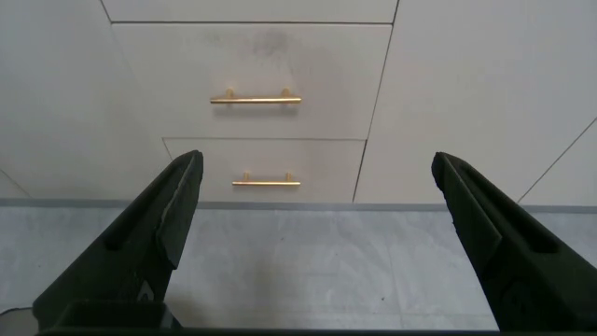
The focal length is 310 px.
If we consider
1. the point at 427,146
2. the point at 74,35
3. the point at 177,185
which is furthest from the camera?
the point at 427,146

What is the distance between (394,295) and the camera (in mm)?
686

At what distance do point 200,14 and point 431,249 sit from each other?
2.362 ft

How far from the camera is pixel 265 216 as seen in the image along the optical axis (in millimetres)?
814

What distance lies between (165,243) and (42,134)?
723mm

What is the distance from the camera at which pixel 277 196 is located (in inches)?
31.61

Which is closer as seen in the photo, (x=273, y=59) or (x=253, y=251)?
(x=273, y=59)

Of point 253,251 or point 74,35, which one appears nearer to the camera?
point 74,35

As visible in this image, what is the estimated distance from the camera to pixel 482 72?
1.673 ft

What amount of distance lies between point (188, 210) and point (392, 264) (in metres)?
0.715

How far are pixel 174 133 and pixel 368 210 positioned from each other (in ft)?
1.737

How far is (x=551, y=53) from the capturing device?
48.5 centimetres

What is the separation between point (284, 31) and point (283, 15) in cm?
2.3

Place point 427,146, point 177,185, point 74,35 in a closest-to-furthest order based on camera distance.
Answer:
point 177,185, point 74,35, point 427,146

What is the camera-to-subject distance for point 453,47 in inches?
18.75

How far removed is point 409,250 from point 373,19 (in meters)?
0.558

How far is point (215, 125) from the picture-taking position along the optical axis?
0.597m

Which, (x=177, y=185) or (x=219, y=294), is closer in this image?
(x=177, y=185)

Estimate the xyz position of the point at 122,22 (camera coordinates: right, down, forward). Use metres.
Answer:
(-0.255, -0.210, 0.442)

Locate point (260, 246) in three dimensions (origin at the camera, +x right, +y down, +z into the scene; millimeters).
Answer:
(-91, 199, 758)

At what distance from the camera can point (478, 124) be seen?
0.601 metres

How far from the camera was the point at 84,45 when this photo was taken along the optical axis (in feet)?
1.533

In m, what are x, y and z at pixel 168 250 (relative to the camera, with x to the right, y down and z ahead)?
(-0.040, 0.026, 0.094)
